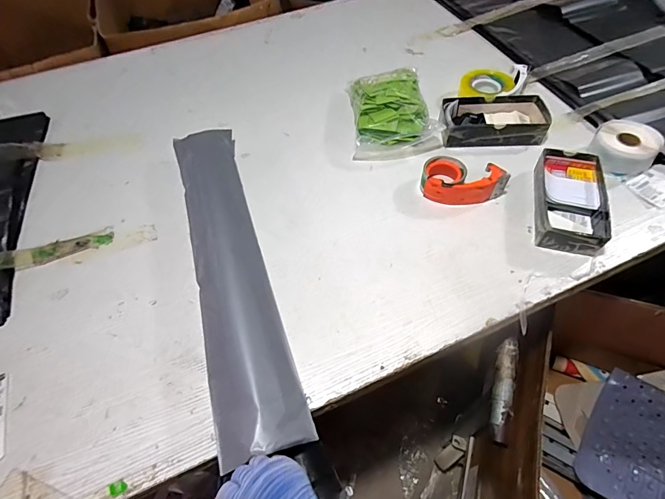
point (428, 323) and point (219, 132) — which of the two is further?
point (219, 132)

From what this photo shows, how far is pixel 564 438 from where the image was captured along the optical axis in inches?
37.47

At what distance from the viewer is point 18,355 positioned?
594 mm

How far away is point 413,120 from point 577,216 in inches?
14.67

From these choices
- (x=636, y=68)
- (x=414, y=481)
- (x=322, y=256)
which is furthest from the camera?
(x=414, y=481)

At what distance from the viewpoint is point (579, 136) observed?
83.2 cm

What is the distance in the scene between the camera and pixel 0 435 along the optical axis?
53.0cm

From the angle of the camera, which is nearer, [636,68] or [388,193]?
[388,193]

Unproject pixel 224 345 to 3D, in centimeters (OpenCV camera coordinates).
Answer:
(-15.5, 13.8, 53.3)

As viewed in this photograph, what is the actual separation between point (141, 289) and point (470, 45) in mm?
1063

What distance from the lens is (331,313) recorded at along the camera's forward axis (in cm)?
62.4

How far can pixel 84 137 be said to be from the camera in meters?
0.898

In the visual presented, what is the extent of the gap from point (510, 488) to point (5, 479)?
0.829 metres

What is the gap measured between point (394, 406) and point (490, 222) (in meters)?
0.802

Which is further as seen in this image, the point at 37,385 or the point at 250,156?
the point at 250,156

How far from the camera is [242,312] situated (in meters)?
0.552

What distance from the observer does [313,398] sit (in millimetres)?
548

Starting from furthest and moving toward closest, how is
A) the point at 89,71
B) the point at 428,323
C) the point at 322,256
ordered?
the point at 89,71 > the point at 322,256 > the point at 428,323

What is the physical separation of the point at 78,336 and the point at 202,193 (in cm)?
31.6

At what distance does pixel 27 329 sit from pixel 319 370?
19.41 inches

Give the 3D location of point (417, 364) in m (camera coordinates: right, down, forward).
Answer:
(0.132, 0.178, 0.574)

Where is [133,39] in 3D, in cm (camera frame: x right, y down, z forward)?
(-67.1, -70.8, 125.4)

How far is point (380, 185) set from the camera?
2.576 feet
